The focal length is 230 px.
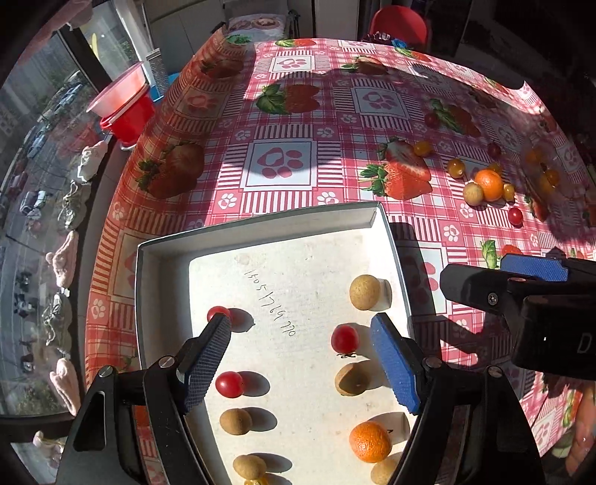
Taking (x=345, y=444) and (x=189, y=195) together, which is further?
(x=189, y=195)

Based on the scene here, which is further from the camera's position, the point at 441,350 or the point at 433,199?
the point at 433,199

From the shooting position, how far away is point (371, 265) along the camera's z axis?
188mm

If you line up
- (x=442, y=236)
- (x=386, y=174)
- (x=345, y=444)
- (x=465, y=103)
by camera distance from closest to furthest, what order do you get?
(x=345, y=444), (x=442, y=236), (x=386, y=174), (x=465, y=103)

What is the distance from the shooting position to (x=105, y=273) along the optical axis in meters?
0.155

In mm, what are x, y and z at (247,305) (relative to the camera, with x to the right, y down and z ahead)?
(-43, 42, 181)

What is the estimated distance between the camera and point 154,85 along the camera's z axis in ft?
3.261

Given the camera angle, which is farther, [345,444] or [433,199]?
[433,199]

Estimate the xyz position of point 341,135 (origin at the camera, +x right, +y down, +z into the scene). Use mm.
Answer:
(47, -137, 237)

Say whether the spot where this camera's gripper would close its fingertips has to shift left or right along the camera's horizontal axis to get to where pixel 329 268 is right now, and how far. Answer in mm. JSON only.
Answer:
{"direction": "right", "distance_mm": 24}

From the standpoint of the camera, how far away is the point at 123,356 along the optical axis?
156 millimetres

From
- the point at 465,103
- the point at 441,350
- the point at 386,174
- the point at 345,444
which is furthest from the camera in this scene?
the point at 465,103

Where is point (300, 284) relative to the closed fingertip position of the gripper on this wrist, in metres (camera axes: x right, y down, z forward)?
(0.000, -0.010, 0.054)

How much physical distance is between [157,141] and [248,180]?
0.133m

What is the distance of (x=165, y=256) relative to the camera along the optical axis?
0.190 meters

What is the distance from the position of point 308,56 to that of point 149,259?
0.414 m

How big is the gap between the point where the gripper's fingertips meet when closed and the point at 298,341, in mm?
53

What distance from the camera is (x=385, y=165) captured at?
22.1 cm

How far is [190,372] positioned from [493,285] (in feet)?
0.408

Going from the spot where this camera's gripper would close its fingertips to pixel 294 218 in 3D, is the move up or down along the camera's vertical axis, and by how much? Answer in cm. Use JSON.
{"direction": "up", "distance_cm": 6.3}

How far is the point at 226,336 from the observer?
4.19 inches

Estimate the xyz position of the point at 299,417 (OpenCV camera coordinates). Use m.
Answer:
(-0.001, 0.132, 0.153)

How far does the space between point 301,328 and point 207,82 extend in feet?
1.254

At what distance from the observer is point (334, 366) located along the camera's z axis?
6.50 inches

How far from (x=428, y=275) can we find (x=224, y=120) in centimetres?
30.1

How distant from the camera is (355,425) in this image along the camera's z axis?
149mm

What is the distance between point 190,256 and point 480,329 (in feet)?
0.944
